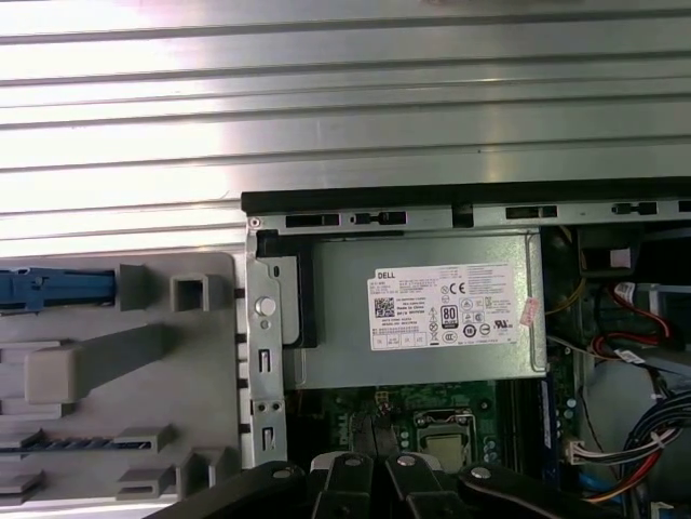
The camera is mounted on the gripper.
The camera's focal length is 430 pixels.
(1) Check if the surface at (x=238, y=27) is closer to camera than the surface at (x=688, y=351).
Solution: Nope
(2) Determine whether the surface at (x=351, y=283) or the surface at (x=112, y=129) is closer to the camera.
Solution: The surface at (x=351, y=283)
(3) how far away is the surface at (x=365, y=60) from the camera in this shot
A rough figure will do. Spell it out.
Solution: Three hundred eighty-seven millimetres
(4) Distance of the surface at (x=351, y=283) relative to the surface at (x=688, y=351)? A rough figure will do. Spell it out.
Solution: Two hundred thirty-nine millimetres
